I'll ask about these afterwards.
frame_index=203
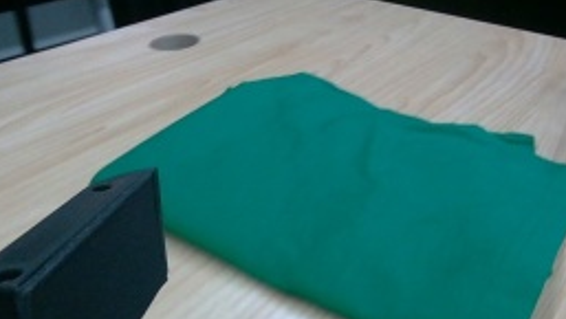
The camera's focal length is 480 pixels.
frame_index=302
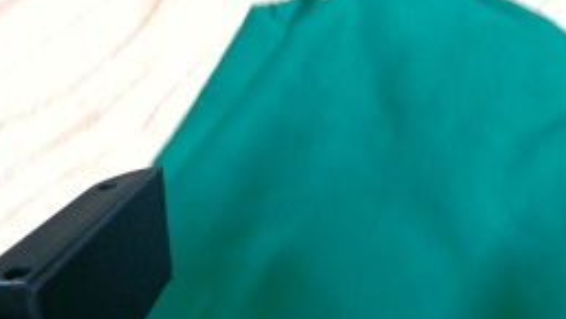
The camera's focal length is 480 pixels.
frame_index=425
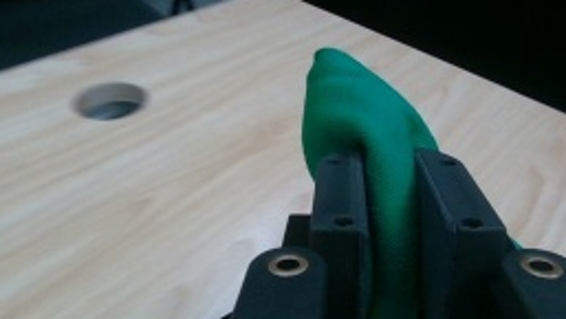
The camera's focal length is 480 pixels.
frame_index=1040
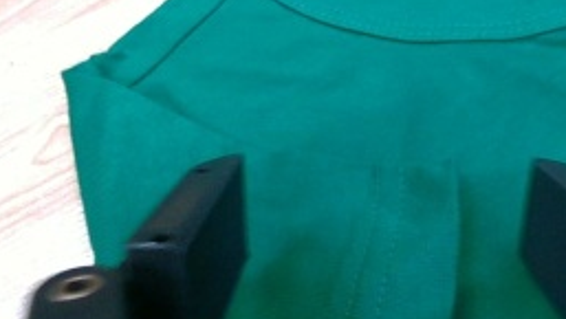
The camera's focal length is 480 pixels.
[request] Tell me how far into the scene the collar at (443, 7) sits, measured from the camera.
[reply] 5.5 in
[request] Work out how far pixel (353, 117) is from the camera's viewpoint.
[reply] 5.1 in
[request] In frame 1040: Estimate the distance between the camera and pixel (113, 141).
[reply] 5.5 in
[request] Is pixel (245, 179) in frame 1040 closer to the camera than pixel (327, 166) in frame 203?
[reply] Yes
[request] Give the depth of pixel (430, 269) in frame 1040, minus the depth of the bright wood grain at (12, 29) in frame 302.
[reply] -3.4 in
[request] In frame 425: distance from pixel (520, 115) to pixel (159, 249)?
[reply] 11.4 in
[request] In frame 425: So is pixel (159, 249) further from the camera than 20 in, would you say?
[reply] No
